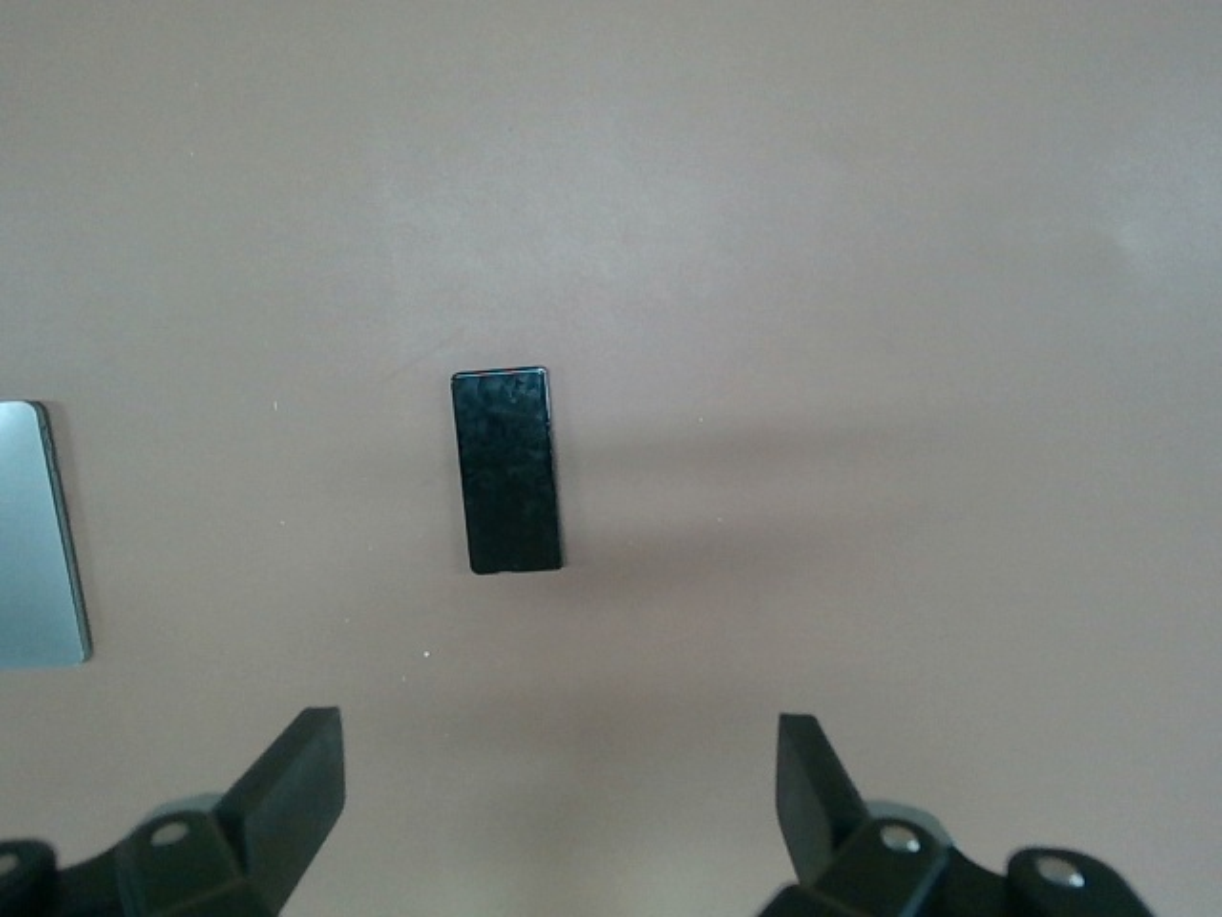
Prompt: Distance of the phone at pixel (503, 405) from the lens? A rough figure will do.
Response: 22 in

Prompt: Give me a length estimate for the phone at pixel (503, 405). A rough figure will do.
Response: 6 in

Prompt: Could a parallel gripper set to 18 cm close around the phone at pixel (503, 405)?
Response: Yes

